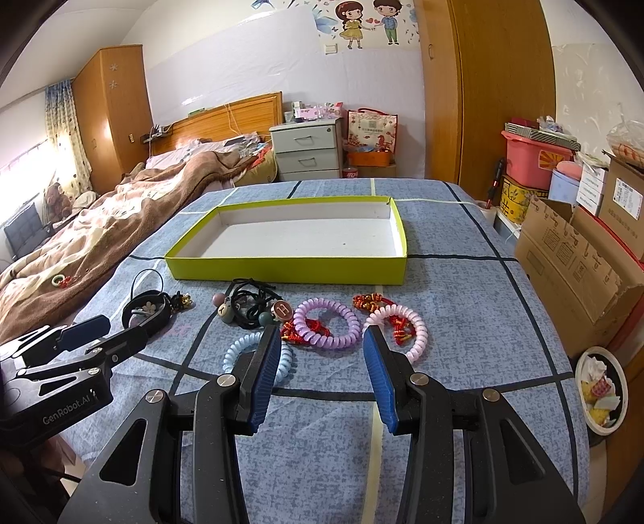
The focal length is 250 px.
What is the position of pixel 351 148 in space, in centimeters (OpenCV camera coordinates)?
(21.3, -83.2, 154.7)

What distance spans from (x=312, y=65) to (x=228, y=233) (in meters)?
1.773

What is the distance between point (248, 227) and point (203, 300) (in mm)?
157

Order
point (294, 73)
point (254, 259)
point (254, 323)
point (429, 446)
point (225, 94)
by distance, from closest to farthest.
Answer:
point (429, 446), point (254, 323), point (254, 259), point (294, 73), point (225, 94)

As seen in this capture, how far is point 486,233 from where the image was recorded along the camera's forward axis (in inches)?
11.39

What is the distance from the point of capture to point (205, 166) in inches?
35.69

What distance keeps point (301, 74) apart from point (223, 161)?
936mm

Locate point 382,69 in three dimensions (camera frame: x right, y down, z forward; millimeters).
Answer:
(443, -1431, 1299)

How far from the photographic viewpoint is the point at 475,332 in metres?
0.174

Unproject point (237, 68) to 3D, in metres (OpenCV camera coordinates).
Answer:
(-0.674, -1.638, 1.424)

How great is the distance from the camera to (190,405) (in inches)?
2.63

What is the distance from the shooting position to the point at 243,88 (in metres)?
1.532

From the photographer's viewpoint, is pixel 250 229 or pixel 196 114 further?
pixel 196 114

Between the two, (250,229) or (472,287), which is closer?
(472,287)

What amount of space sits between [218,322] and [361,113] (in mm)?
1688

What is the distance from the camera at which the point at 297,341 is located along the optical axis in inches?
7.50

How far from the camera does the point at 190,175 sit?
846 mm

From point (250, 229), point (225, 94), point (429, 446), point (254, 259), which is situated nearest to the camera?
point (429, 446)

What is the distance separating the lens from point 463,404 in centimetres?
6.4

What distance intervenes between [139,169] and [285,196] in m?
2.191

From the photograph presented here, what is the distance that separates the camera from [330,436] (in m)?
0.129

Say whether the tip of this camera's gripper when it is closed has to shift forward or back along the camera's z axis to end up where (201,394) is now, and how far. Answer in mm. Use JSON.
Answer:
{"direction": "back", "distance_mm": 63}

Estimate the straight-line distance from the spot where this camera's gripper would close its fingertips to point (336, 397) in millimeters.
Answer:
54

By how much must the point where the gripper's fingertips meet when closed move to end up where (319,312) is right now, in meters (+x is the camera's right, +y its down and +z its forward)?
(-0.002, 0.000, 0.090)

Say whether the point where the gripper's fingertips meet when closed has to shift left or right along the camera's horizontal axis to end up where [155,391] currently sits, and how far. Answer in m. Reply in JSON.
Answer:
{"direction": "left", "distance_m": 0.058}

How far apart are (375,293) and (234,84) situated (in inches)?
84.63

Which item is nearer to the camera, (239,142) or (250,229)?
(250,229)
